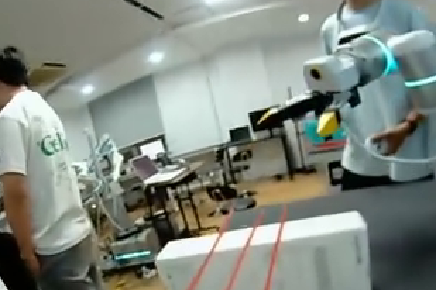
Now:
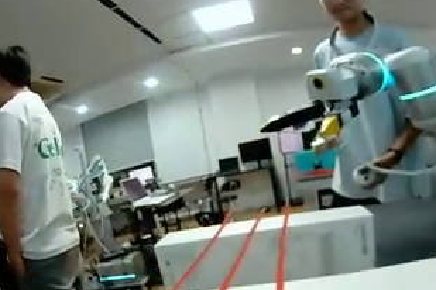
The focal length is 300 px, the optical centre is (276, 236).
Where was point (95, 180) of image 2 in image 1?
[105, 158]
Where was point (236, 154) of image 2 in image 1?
[246, 123]
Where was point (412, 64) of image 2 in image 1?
[416, 50]
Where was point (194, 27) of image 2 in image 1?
[195, 1]
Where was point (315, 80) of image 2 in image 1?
[312, 71]
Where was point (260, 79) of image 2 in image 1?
[268, 47]
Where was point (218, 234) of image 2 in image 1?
[214, 247]
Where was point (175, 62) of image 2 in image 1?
[179, 36]
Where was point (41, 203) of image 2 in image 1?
[49, 200]
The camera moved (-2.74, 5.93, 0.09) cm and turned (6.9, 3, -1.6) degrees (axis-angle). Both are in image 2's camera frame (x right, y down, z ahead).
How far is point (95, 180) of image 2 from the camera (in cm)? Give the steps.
Match in image 1: (105, 158)
Lens distortion: too large to triangulate
Depth by eye ≈ 294.5 cm
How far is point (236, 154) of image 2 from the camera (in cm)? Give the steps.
Match in image 1: (246, 123)
Lens distortion: too large to triangulate
Depth by eye ≈ 480.4 cm
